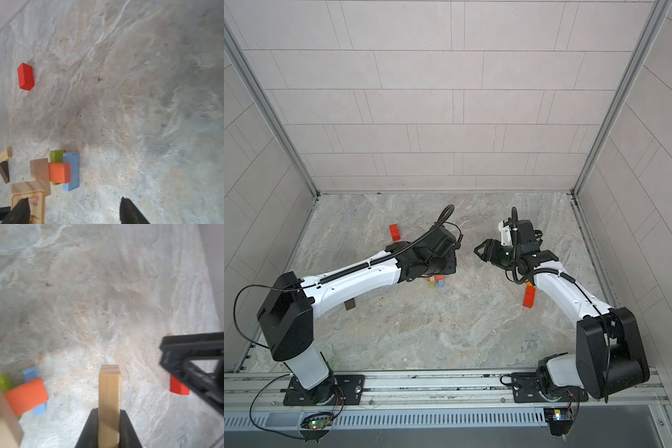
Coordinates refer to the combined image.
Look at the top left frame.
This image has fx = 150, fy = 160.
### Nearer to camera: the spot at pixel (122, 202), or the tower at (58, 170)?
spot at pixel (122, 202)

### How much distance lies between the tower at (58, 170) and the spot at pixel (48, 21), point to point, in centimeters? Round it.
34

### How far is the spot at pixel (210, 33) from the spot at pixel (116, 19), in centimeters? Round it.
13

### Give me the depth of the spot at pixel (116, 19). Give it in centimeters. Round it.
26

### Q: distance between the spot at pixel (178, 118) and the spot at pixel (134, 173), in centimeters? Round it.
9

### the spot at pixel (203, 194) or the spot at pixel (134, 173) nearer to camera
spot at pixel (203, 194)

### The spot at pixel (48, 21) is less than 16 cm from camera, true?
No.

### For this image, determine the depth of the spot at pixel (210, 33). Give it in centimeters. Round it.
20

